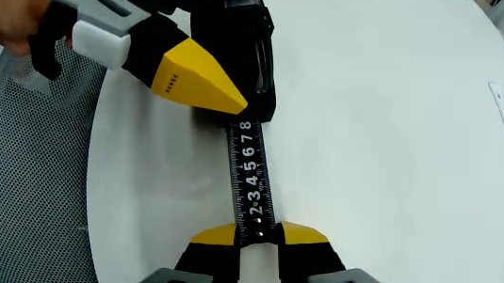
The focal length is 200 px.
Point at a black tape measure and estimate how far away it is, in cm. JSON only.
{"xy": [252, 202], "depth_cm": 11.4}
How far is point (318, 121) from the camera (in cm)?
15.2
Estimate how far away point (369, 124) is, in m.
0.148
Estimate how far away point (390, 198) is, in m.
0.126
